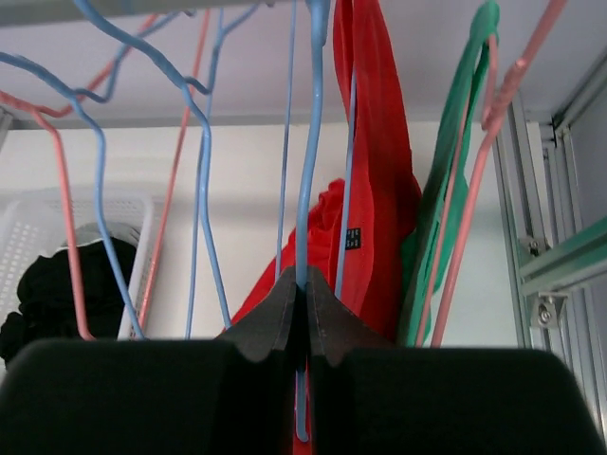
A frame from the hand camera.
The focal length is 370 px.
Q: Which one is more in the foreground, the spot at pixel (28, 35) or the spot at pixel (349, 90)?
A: The spot at pixel (349, 90).
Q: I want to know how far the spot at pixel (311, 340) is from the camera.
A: About 7.9 centimetres.
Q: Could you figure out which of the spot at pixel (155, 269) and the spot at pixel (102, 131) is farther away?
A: The spot at pixel (102, 131).
